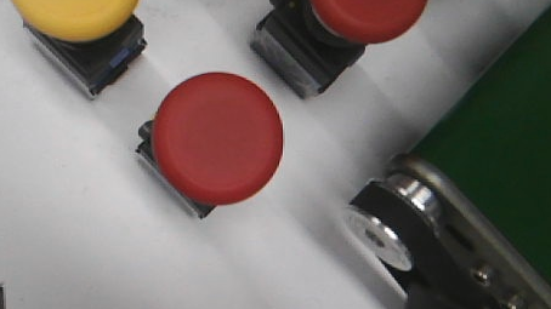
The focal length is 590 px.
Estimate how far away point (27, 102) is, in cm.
23.6
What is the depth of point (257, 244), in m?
0.244
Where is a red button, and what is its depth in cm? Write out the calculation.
Position in the image: (216, 137)
Endpoints: (217, 73), (217, 204)
Size in pixels = 204 - 73 = 131 px
Real size ≈ 3.8 cm
Depth = focal length * real size / size in pixels = 590 * 3.8 / 131 = 17.1 cm
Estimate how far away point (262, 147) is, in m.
0.171
